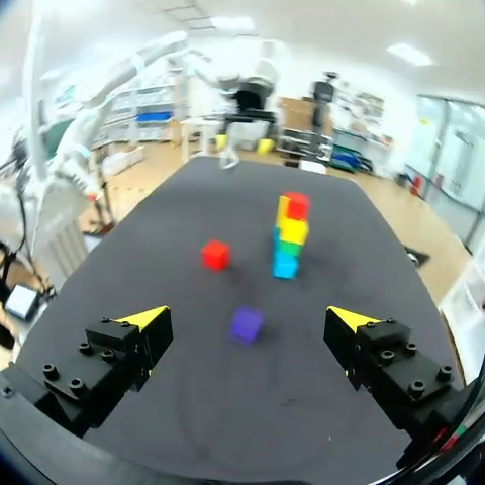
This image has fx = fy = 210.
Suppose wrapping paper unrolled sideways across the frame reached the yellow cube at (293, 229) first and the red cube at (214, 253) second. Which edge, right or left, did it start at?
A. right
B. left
A
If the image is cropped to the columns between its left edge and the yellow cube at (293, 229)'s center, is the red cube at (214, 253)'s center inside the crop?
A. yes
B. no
A
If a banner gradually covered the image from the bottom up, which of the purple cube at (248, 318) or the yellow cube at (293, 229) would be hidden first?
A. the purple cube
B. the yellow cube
A
